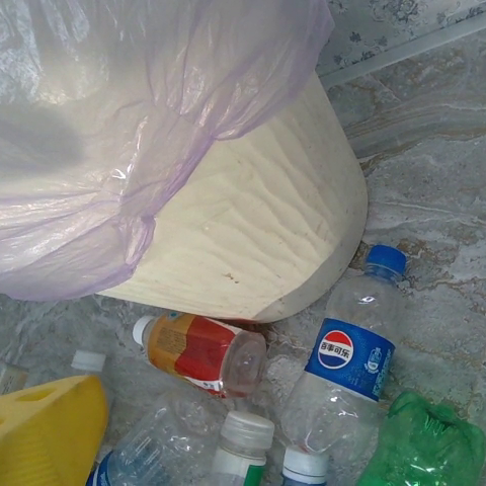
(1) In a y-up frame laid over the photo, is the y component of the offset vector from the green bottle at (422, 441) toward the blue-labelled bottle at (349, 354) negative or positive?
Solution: Positive.
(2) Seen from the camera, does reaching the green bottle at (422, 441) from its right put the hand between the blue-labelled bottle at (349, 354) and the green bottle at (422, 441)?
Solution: No.
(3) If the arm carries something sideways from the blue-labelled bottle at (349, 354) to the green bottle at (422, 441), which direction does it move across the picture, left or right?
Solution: Right.
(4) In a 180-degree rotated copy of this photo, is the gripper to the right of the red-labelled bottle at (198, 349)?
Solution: No.
